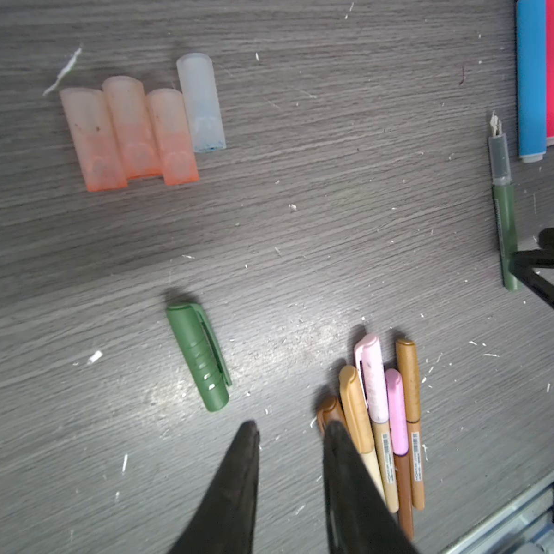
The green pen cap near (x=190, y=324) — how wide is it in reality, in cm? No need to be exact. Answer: 2 cm
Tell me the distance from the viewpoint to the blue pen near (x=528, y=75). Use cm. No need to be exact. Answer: 21 cm
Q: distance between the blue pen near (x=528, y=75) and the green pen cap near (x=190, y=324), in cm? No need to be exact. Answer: 26 cm
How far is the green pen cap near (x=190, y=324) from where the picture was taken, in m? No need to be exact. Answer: 0.15 m
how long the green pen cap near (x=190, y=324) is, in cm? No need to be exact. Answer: 6 cm
